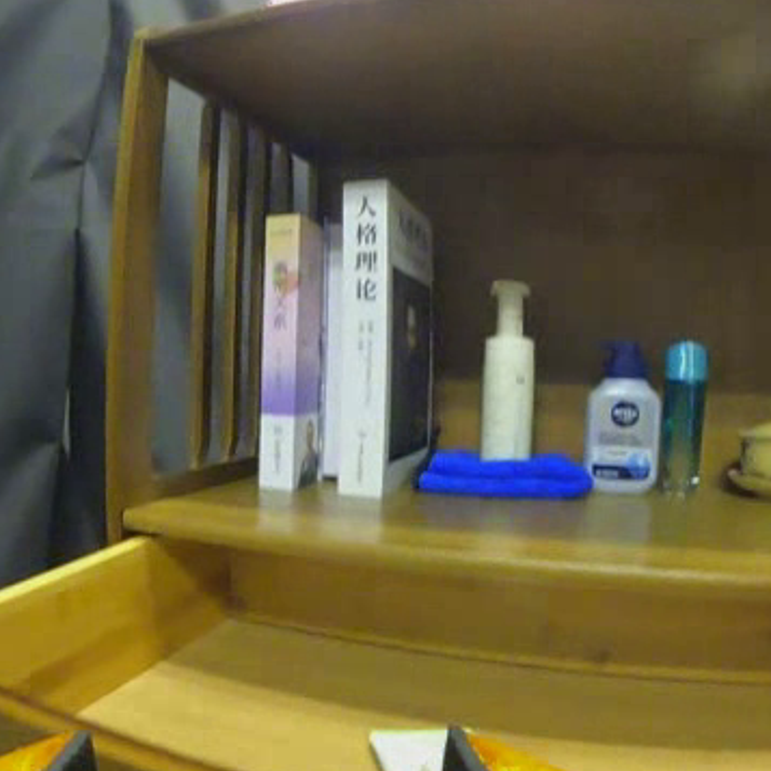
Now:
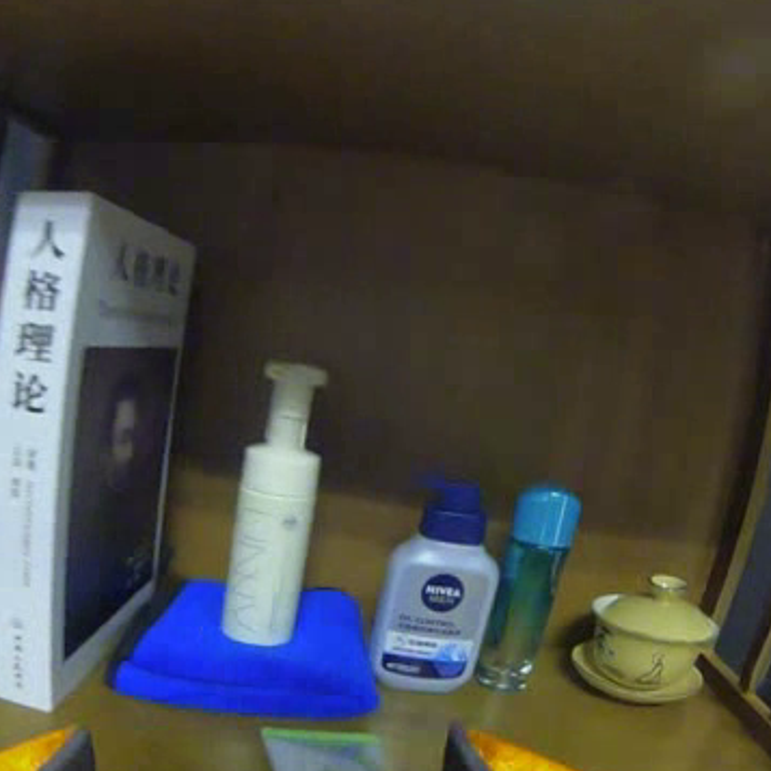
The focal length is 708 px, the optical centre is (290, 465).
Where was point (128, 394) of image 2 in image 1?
[411, 303]
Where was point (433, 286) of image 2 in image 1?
[590, 234]
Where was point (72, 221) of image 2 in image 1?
[378, 195]
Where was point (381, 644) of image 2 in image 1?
[590, 456]
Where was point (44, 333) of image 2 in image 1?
[371, 257]
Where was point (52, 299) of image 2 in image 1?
[373, 237]
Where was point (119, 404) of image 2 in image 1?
[408, 309]
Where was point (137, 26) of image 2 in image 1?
[377, 85]
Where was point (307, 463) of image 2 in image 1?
[526, 344]
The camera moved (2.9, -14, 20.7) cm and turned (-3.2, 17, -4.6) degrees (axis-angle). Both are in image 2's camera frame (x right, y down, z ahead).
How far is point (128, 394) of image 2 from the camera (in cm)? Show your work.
Match in image 1: (411, 303)
Lens distortion: too large to triangulate
Depth ≈ 35.0 cm
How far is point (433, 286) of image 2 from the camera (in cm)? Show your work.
Match in image 1: (590, 234)
Lens distortion: too large to triangulate
Depth ≈ 45.4 cm
